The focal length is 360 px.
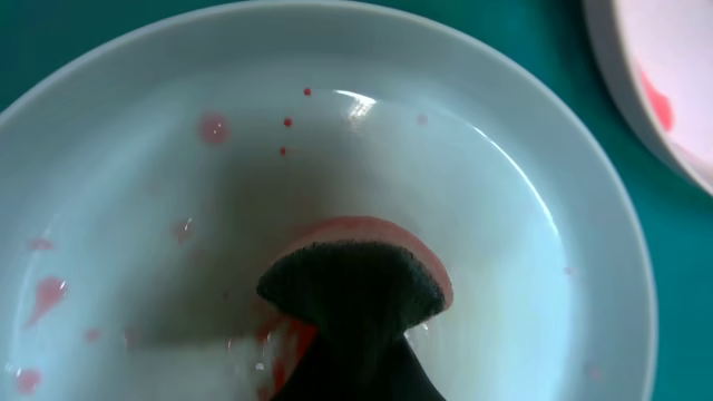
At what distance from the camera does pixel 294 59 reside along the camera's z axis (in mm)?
92

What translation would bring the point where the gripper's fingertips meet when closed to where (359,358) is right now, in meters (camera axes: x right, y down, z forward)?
(0.001, -0.005, -0.028)

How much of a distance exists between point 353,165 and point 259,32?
4.0 centimetres

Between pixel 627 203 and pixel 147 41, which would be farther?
pixel 627 203

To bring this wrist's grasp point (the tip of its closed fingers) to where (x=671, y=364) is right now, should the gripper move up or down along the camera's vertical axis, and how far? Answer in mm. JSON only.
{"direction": "down", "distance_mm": 26}

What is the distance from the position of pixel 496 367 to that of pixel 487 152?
67mm

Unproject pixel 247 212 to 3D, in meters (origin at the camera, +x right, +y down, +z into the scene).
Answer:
(-0.029, 0.003, 0.096)

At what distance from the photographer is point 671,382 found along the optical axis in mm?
132

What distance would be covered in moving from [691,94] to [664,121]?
11mm

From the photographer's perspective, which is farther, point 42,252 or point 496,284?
point 496,284

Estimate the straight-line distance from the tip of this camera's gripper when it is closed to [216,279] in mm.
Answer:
40

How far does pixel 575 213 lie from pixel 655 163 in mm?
41

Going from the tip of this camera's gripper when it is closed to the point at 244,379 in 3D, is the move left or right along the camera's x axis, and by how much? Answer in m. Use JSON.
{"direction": "left", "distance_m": 0.031}

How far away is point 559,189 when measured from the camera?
0.343 ft

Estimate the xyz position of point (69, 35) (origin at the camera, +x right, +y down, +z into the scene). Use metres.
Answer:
(-0.073, -0.042, 0.090)

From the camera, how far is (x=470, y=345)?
110 millimetres

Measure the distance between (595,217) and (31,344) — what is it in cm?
15.9

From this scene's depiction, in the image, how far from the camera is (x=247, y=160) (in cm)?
9.5

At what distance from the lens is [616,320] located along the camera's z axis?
0.369 feet

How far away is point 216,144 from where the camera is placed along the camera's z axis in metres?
0.093

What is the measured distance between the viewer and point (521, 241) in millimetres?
108

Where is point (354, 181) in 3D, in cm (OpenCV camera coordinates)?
(-0.1, -0.6, 9.9)

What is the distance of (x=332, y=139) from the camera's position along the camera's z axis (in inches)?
3.82

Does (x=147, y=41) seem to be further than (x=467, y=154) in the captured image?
No

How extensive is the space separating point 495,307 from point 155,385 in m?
0.101
